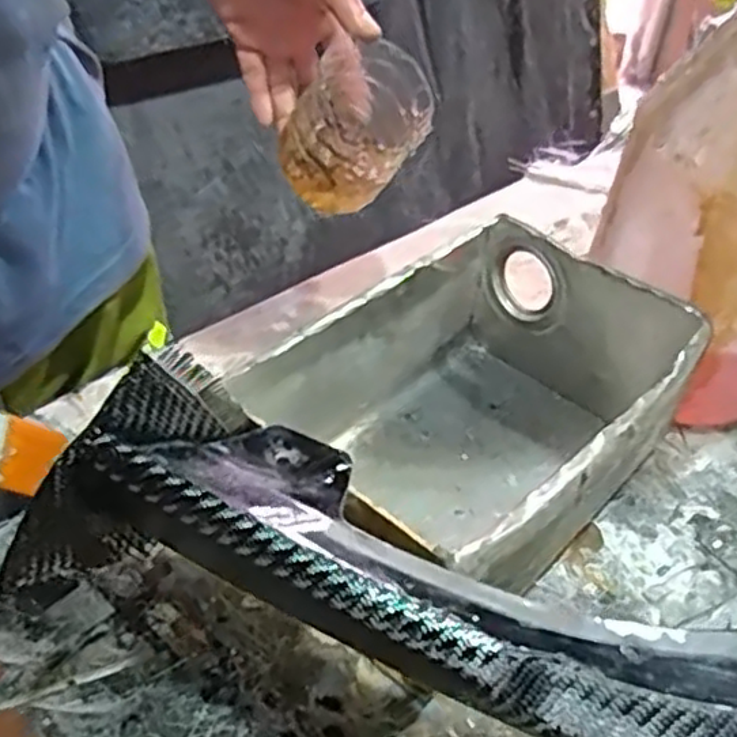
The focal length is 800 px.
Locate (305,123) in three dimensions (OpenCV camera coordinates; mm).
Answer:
(-37, -149, 523)

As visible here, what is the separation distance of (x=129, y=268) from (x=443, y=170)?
1166 millimetres

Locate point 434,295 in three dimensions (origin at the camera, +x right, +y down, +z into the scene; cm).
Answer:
(4.4, -4.4, 52.5)

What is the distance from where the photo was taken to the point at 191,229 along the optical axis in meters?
1.337

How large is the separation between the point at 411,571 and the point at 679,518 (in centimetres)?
26.5

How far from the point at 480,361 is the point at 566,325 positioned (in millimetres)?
76

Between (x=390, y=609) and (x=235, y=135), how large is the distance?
1.237 meters

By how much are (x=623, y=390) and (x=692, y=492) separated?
80 millimetres

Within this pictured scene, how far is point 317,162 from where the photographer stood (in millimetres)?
532

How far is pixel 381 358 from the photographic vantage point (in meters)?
0.502

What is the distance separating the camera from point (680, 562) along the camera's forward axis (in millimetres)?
446

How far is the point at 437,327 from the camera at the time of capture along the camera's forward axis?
543 mm

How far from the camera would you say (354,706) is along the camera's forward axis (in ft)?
1.187

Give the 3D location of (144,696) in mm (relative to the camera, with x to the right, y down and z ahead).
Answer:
(-105, 156, 366)

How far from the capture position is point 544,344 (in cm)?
52.4

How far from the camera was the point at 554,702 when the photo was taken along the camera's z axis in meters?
0.250

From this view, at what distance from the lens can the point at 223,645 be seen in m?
0.384

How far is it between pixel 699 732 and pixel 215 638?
0.764 feet
